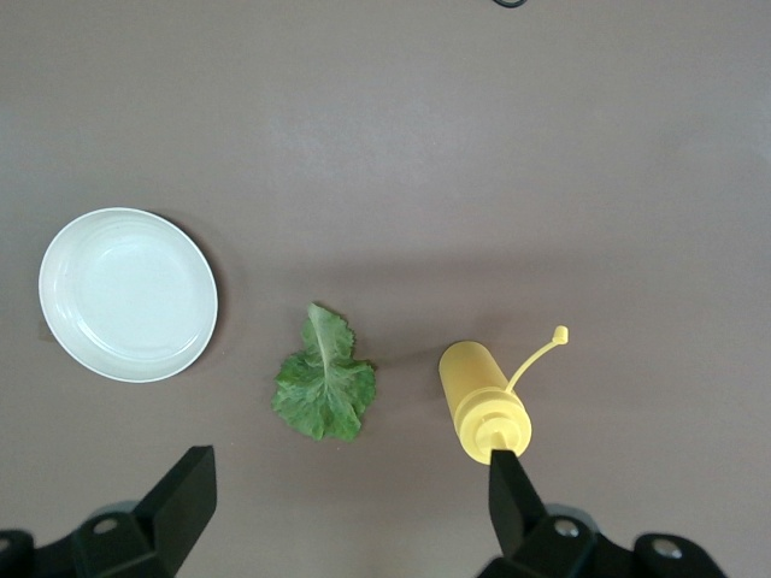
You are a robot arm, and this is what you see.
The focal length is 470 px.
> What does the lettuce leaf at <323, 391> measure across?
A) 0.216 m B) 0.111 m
B
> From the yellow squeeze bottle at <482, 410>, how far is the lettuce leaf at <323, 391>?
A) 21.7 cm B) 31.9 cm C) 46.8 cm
A
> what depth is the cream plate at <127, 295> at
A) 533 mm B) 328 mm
A
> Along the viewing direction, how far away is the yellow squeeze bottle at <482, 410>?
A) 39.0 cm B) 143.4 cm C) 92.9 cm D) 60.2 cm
A
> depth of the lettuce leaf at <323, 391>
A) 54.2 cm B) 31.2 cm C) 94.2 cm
A
